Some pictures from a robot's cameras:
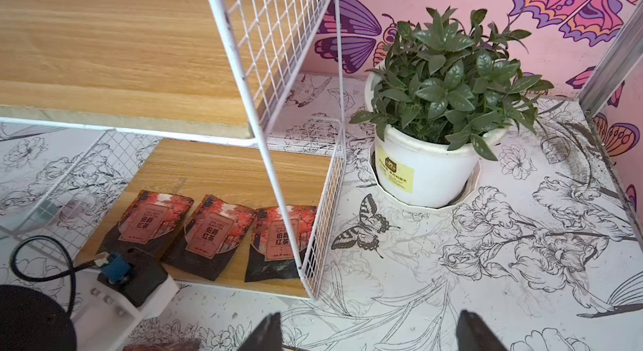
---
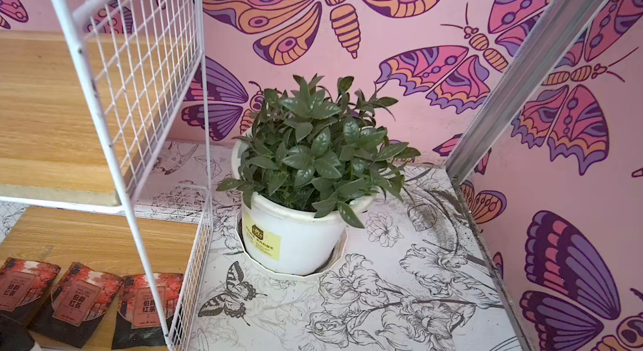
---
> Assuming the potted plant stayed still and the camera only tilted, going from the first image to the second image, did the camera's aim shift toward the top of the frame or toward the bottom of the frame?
toward the top of the frame
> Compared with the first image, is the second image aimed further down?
no
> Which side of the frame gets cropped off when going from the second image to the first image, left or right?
right
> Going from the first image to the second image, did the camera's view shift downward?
no
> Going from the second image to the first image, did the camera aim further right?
no
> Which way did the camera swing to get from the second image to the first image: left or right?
left
